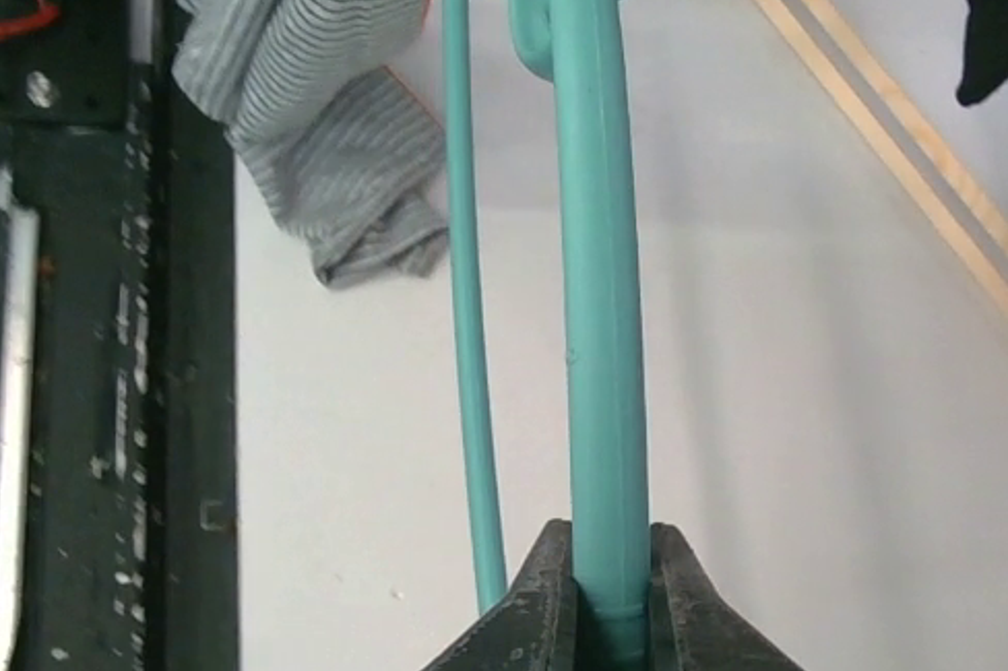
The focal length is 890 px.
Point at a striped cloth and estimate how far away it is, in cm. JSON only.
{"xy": [306, 17], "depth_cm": 35.0}
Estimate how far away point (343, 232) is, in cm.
44.3
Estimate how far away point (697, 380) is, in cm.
50.3
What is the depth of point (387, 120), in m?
0.464
